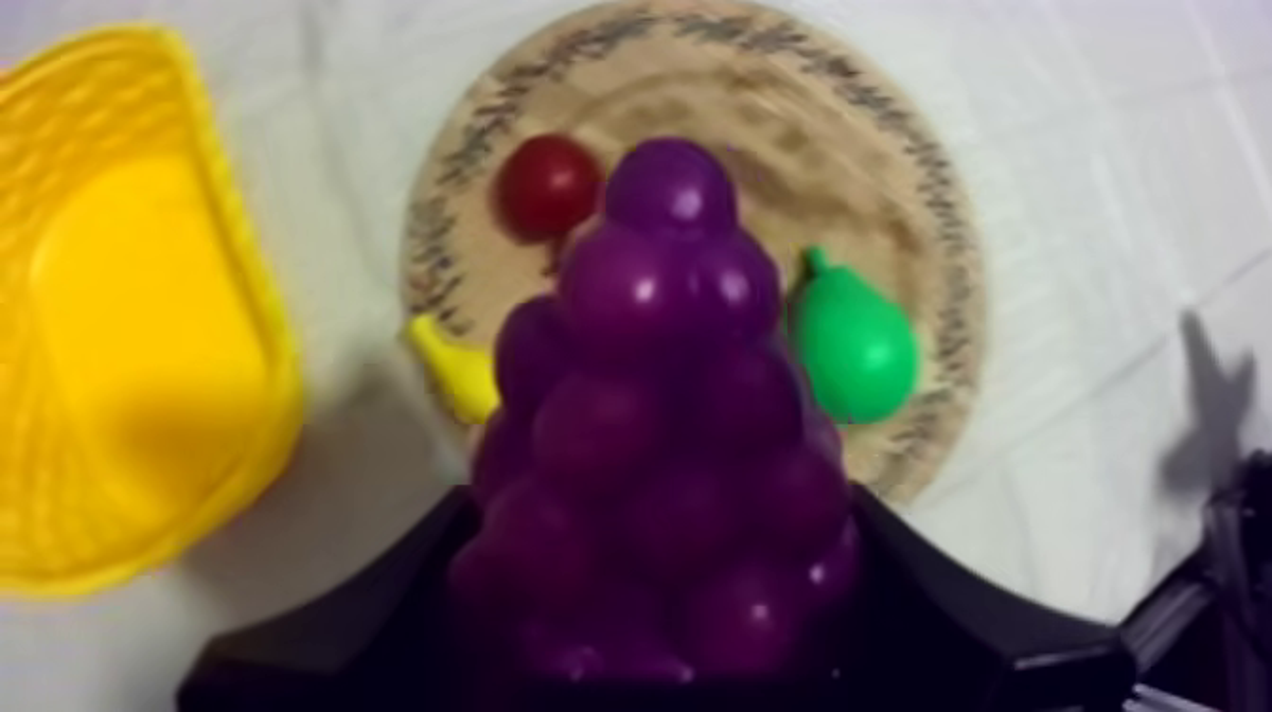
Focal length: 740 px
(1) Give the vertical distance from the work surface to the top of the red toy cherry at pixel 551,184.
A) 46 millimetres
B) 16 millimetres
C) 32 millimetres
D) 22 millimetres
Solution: A
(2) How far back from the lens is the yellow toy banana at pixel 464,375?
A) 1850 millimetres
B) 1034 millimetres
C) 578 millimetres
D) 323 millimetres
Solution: D
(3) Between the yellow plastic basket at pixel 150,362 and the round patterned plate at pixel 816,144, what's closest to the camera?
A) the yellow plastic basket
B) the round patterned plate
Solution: A
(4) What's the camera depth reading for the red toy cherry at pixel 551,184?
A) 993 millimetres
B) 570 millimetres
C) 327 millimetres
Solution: C
